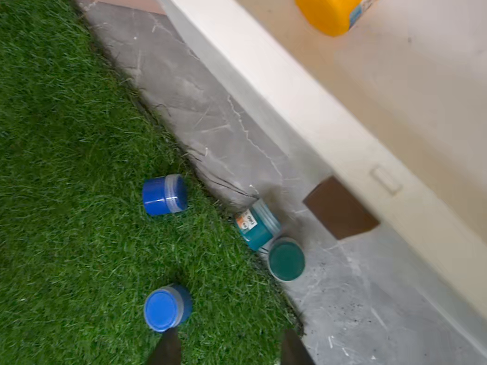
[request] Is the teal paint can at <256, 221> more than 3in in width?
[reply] no
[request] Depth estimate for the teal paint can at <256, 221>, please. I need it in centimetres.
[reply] ~28.3cm
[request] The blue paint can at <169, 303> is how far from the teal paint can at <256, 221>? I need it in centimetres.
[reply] ~10.2cm
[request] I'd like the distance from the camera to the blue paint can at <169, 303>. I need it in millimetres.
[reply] ~277mm
